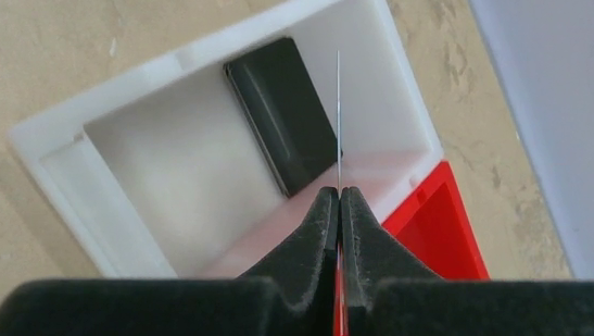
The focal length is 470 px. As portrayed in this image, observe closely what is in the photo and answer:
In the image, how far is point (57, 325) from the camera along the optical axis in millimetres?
35

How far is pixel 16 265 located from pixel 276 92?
159 millimetres

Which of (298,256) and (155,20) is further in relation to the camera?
(155,20)

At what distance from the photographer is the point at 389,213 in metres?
0.25

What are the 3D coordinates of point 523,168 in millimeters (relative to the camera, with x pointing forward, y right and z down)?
(502, 253, 0)

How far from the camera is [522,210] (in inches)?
19.52

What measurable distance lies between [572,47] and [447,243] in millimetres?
271

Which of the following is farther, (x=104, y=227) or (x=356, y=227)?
(x=104, y=227)

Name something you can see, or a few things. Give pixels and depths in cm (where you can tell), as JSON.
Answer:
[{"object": "thin card", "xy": [339, 112]}, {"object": "white bin", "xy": [190, 65], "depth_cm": 18.6}, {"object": "black card", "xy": [286, 112], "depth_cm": 29.7}]

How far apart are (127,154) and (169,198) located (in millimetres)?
31

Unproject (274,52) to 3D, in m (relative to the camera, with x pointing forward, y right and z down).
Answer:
(0.292, -0.013, -0.071)

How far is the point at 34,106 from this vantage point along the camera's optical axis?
0.22 meters

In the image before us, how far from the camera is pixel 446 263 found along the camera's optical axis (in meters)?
0.30

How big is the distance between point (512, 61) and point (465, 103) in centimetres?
9.9

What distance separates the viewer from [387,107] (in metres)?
0.28

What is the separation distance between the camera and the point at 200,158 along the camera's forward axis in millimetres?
268

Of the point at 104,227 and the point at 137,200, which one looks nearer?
the point at 104,227

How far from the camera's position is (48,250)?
22.5cm
